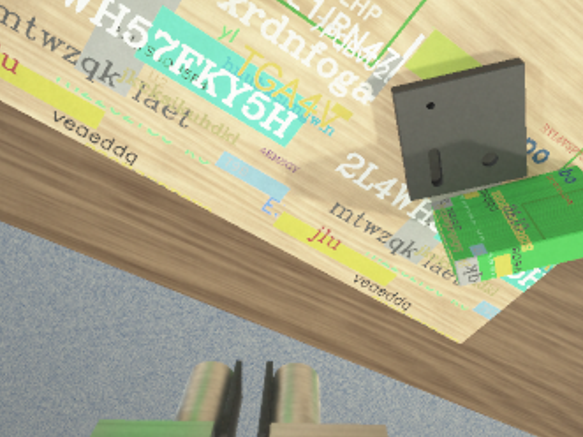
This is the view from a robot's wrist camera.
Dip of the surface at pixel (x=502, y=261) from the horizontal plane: 1 degree
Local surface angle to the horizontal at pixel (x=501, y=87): 0 degrees
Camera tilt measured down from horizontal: 54 degrees
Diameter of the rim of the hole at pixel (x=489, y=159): 1.0 cm
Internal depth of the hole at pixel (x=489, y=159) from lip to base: 0.4 cm
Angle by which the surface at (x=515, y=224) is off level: 90 degrees
